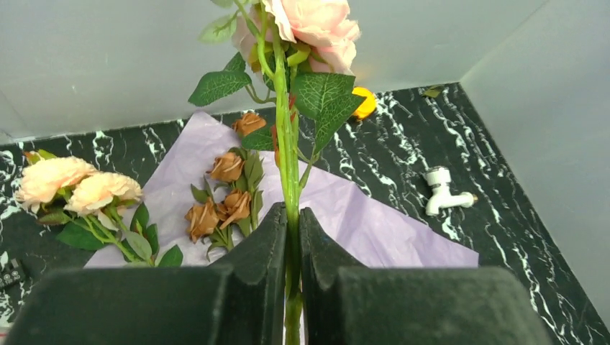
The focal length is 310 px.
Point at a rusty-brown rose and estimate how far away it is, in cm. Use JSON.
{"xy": [202, 215], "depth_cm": 37.1}
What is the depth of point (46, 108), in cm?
35.4
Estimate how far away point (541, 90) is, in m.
0.574
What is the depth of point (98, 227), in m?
0.352
